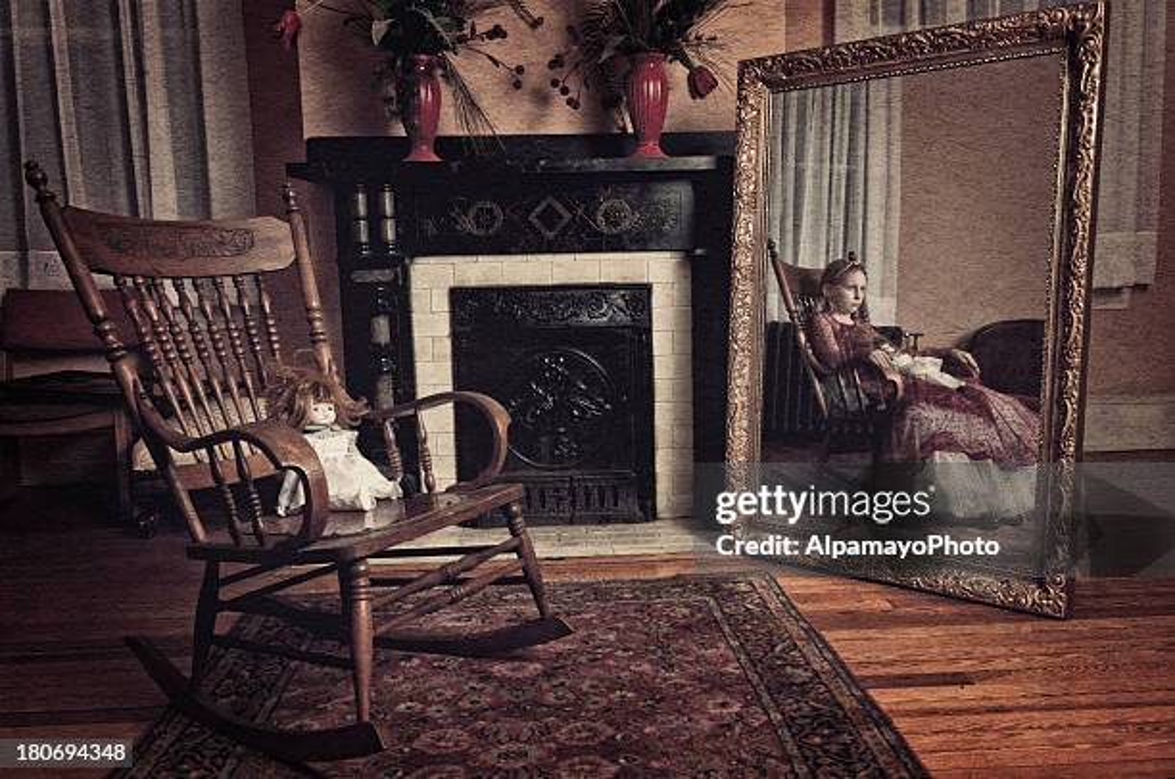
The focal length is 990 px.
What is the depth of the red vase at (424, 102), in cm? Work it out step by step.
Edges: (420, 54), (426, 162)
Physical span ≈ 34.4 cm
Span in the image = √((426 - 420)² + (162 - 54)²) = 108 px
Depth = focal length · physical span / span in the image = 990 · 34.4 / 108 = 315.3 cm
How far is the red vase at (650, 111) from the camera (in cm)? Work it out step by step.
Edges: (647, 52), (647, 157)
Physical span ≈ 33.6 cm
Span in the image = 157 - 52 = 105 px
Depth = focal length · physical span / span in the image = 990 · 33.6 / 105 = 316.8 cm
